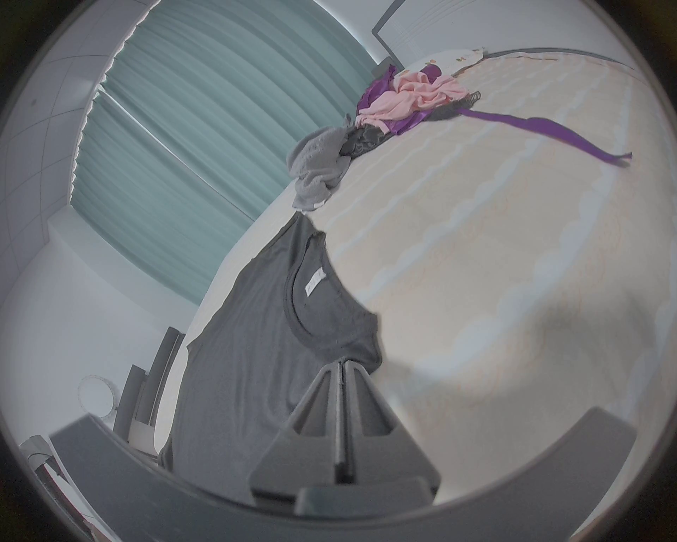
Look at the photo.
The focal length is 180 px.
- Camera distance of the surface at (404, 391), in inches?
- Approx. 3.4 inches
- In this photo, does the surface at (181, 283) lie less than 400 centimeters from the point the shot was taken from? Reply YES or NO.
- YES
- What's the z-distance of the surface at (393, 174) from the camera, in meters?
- Approx. 0.232 meters
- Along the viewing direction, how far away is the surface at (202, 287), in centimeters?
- Approx. 210.4 centimeters
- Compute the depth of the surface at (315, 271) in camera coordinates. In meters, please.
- Approx. 0.213 meters
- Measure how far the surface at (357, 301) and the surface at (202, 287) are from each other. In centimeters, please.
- Approx. 268.6 centimeters
